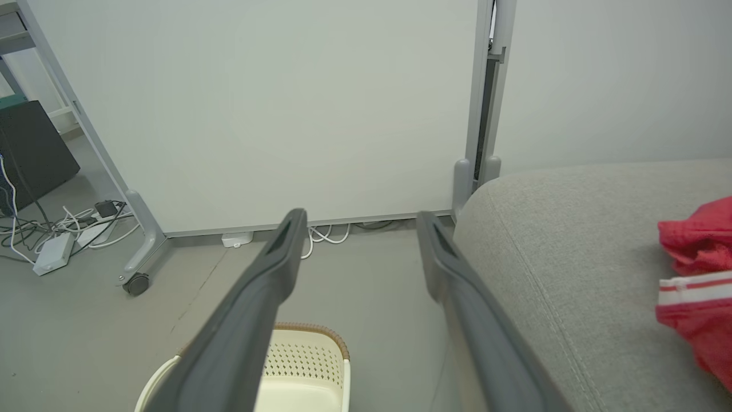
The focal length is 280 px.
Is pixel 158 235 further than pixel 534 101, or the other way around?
pixel 158 235

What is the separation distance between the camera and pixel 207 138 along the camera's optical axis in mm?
708

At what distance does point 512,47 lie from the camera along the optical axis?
585mm

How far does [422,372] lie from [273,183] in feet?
1.917

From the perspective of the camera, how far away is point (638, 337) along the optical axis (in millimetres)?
201

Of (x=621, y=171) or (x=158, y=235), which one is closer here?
(x=621, y=171)

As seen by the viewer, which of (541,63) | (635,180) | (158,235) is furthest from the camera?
(158,235)

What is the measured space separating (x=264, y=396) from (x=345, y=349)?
225 millimetres

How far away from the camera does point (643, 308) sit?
0.216 metres

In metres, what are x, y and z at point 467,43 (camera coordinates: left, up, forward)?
(-0.221, 0.340, 0.585)

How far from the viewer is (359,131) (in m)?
0.694

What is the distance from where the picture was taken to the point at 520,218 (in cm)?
35.4

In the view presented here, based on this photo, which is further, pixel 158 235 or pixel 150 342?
pixel 158 235

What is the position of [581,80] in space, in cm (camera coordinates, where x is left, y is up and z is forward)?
(-49.8, 28.0, 61.7)

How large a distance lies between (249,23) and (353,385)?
2.483ft

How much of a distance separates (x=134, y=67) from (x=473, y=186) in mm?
893

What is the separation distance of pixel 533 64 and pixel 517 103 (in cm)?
8.7

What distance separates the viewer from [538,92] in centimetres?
63.7

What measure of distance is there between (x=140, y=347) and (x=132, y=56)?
2.203 ft

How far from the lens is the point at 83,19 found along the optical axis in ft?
1.830

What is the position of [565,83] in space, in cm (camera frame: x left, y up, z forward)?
(-46.4, 27.5, 62.2)

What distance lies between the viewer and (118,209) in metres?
1.152

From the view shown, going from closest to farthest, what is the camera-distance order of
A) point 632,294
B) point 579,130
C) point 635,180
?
1. point 632,294
2. point 635,180
3. point 579,130
